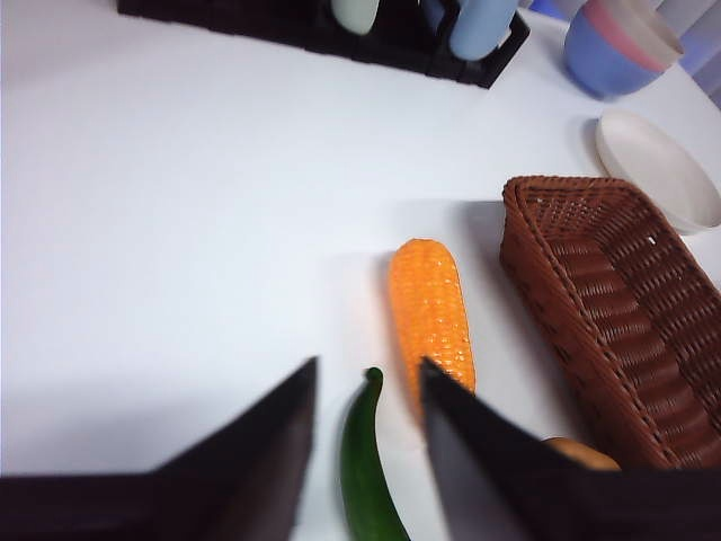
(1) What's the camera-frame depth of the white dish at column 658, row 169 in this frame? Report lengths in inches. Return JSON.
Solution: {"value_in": 26.7}
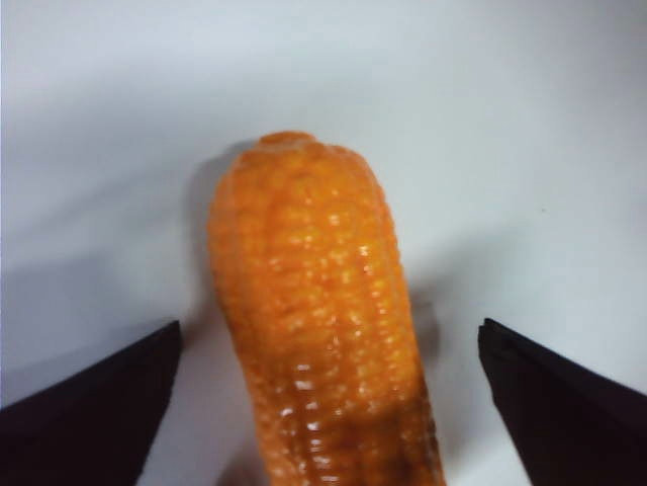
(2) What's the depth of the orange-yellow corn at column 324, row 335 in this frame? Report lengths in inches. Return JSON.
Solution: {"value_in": 4.1}
